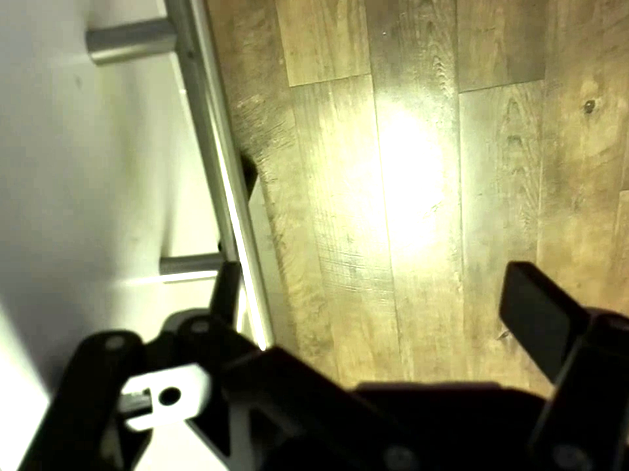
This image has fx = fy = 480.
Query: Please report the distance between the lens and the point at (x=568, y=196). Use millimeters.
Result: 975 mm
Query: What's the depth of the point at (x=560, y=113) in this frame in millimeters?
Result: 904 mm
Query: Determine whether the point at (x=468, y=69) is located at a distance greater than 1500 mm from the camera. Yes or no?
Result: no
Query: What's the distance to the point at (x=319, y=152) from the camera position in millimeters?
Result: 932 mm
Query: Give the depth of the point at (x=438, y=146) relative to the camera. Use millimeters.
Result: 930 mm
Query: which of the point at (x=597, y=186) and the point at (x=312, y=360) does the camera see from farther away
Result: the point at (x=312, y=360)
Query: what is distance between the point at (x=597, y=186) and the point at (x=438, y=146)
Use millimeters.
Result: 323 mm
